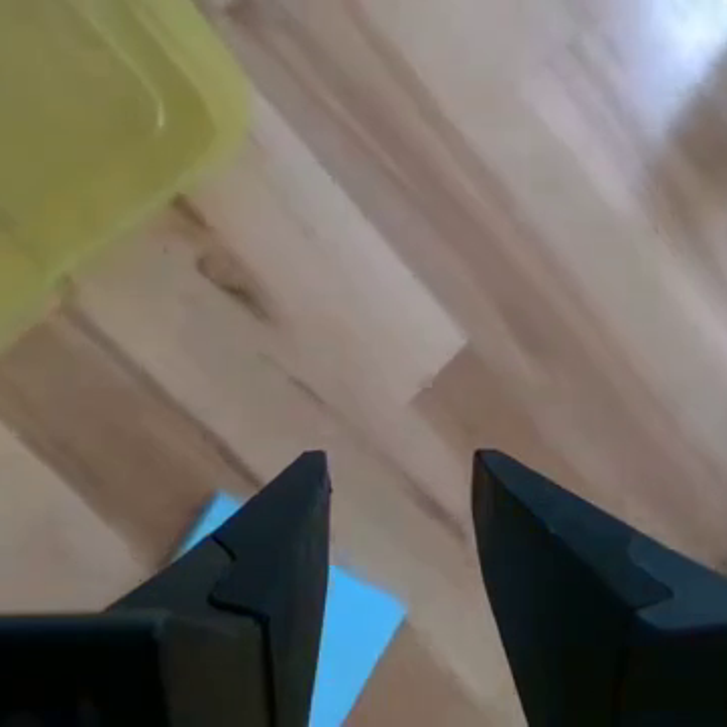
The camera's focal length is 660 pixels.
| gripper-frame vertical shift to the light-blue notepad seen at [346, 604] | 96 mm down |
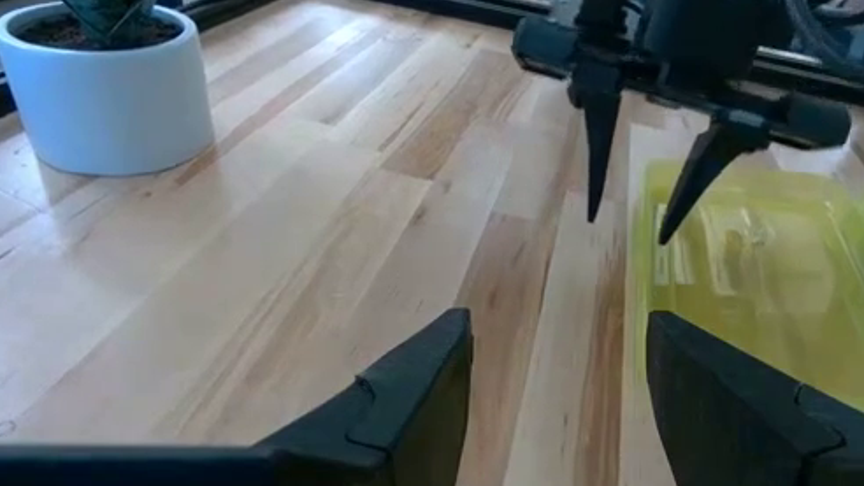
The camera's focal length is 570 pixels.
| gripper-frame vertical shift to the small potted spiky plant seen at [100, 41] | 53 mm up |
